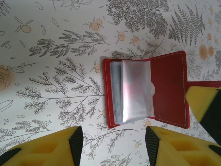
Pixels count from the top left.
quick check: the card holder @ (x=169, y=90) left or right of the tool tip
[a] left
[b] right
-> b
